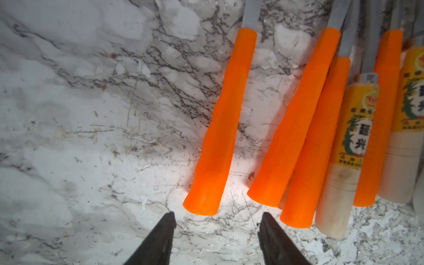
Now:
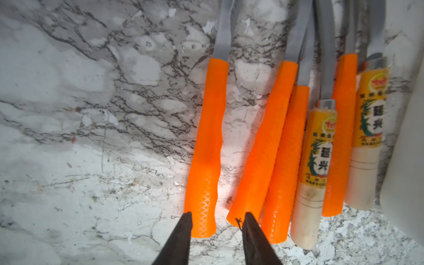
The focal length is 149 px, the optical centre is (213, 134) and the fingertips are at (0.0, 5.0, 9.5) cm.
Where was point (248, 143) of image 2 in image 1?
[278, 115]
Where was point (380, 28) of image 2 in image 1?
out of view
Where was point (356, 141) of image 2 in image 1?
[396, 125]
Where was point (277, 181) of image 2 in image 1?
[307, 158]
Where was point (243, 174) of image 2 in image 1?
[269, 149]
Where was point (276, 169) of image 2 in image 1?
[307, 144]
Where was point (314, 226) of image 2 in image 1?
[345, 212]
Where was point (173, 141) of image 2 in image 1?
[203, 102]
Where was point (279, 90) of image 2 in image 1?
[318, 58]
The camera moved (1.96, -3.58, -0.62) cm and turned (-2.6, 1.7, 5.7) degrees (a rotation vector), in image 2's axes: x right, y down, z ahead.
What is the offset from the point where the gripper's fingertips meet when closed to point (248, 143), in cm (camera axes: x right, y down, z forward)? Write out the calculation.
In image 1: (278, 115)
Lens distortion: small
Corrected for the turn = (278, 115) rotated by (2.6, -1.7, -5.7) degrees = (271, 102)
Parallax in y = 102 − 143 = -41 px
Pixels from centre = 102 − 134 = -32 px
Depth = (focal length × move down − pixels from centre × move ahead) ÷ parallax = (149 × (-3.58) − (-32) × (-0.62)) ÷ (-41) = (-533.42 − 19.84) ÷ (-41) = -553.26 ÷ (-41) = 13.5 cm
Right of the camera = (x − centre x) × depth ÷ focal length = (248 − 213) × 13.5 ÷ 149 = 3.2 cm
Down from the camera = (y − centre y) × depth ÷ focal length = (143 − 134) × 13.5 ÷ 149 = 0.8 cm
Offset = (right, down, depth) − fingertips = (3.2, 0.8, 13.5) − (0.0, 5.0, 9.5) = (3.2, -4.2, 4.0) cm
Between the fingers? no
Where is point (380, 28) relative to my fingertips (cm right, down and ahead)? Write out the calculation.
In image 1: out of view, so can't triangulate
Estimated depth ≈ 12.3 cm
Right of the camera ≈ 13.8 cm
Down from the camera ≈ -8.3 cm
Offset = (right, down, depth) − fingertips = (13.8, -8.3, 12.3) − (0.0, 5.0, 9.5) = (13.8, -13.3, 2.8) cm
Between the fingers? no
